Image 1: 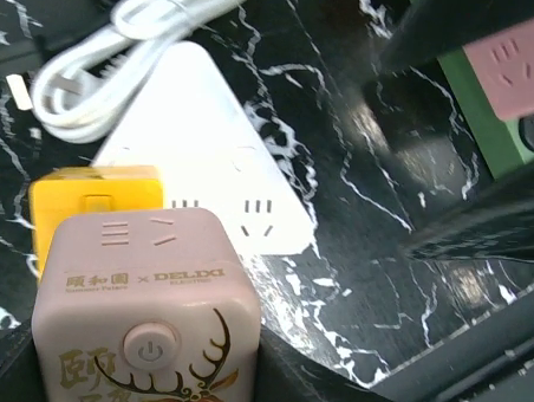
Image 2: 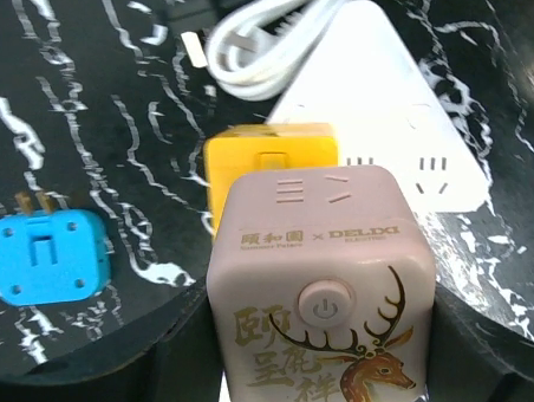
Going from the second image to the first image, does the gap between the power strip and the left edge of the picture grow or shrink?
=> shrink
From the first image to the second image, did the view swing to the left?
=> yes
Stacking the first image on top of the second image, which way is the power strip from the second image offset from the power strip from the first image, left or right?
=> right
